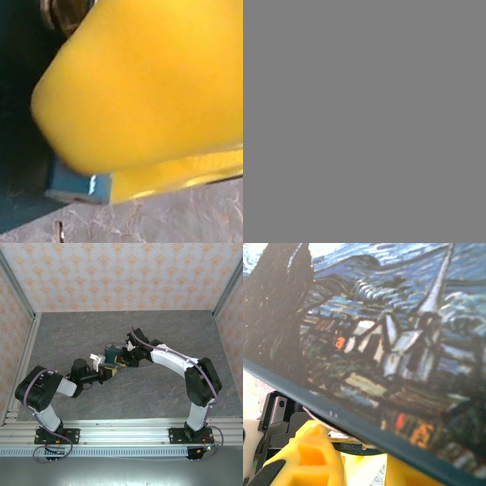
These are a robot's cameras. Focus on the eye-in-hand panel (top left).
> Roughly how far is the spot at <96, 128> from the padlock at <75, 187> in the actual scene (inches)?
0.5 inches
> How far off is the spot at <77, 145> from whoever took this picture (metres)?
0.072 metres
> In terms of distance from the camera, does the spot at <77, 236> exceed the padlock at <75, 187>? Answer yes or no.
Yes
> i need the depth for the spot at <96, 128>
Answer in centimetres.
7.1 centimetres
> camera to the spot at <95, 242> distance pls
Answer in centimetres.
24.6 centimetres
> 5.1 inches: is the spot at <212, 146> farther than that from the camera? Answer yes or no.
No
